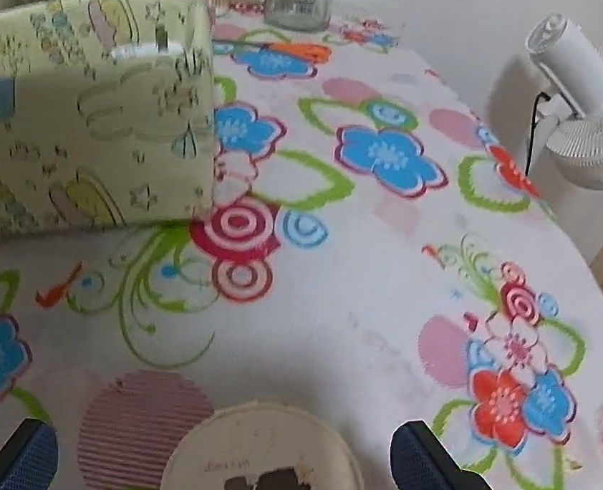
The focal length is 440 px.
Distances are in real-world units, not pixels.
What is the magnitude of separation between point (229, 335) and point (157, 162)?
0.09 meters

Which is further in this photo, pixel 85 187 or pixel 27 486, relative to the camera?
pixel 85 187

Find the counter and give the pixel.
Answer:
[340, 271]

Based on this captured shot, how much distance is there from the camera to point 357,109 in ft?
1.15

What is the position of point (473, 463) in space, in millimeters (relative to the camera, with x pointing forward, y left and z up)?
(162, -77, -89)

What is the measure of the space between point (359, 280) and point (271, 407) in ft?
0.28

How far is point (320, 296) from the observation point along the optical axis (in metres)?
0.21

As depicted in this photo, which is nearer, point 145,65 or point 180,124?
point 145,65

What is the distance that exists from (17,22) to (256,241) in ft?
0.79

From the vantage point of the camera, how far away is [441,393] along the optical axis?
18.4cm

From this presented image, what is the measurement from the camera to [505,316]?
220 millimetres

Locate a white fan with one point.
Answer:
(598, 99)

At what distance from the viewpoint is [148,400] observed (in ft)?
0.54

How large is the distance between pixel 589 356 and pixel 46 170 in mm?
306

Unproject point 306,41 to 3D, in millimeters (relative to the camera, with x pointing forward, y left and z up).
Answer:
(460, -14, 229)

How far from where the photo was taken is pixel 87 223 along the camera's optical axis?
0.700ft

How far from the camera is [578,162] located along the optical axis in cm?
58.3

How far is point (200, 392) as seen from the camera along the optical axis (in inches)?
6.68

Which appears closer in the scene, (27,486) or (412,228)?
(27,486)
